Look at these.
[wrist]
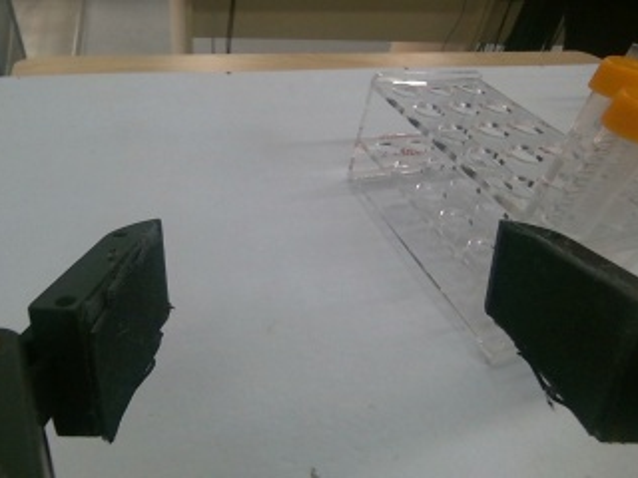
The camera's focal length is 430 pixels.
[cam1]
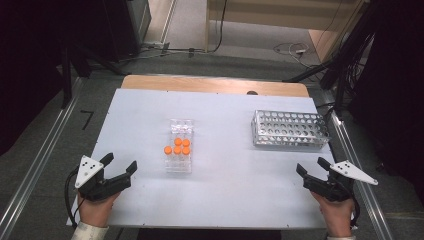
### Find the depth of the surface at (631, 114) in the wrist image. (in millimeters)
roughly 140 mm

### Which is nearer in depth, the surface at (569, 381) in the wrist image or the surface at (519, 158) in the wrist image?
the surface at (569, 381) in the wrist image

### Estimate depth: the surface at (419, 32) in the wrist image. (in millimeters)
roughly 1721 mm

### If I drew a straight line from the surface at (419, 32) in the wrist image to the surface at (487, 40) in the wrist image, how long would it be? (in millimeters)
roughly 293 mm

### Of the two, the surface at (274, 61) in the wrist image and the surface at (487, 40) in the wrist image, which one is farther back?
the surface at (487, 40) in the wrist image

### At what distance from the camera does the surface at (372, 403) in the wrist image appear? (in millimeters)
roughly 180 mm

